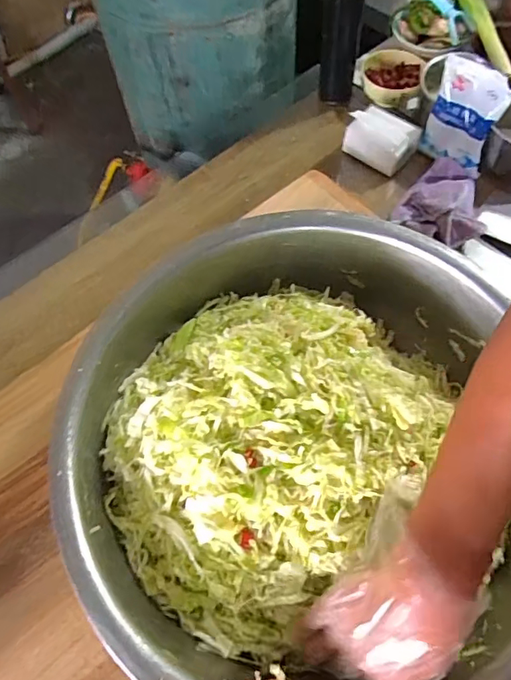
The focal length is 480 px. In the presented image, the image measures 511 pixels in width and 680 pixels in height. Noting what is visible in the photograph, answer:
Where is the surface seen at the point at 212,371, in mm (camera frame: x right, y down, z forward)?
(-42, 31, 471)

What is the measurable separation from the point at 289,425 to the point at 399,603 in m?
0.167

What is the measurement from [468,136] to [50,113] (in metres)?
1.552

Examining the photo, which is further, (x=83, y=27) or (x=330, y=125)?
(x=83, y=27)

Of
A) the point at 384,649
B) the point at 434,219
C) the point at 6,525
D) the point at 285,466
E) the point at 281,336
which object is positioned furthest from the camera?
the point at 434,219

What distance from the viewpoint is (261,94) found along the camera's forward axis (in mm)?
914

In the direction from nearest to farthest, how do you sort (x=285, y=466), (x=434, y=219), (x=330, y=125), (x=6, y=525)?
(x=285, y=466) → (x=6, y=525) → (x=434, y=219) → (x=330, y=125)

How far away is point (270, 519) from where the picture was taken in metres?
0.441

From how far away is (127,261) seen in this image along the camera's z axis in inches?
29.43

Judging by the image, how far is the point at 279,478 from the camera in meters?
0.442

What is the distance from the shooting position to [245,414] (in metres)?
0.453

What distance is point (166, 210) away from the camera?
2.583 feet

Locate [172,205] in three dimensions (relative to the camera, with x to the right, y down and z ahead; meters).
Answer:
(-0.136, -0.223, 0.793)

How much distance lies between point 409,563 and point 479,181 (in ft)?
2.167

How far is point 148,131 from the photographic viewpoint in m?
1.017

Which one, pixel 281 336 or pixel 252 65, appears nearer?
pixel 281 336

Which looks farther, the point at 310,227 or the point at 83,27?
the point at 83,27

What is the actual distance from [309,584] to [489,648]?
153 mm

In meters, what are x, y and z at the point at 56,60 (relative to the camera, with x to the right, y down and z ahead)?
(-0.697, -0.980, 1.684)

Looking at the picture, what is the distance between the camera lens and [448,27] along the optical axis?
82.4 cm

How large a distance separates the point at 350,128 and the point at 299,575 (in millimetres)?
662

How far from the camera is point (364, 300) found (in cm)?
63.0

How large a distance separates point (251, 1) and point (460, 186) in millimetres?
457
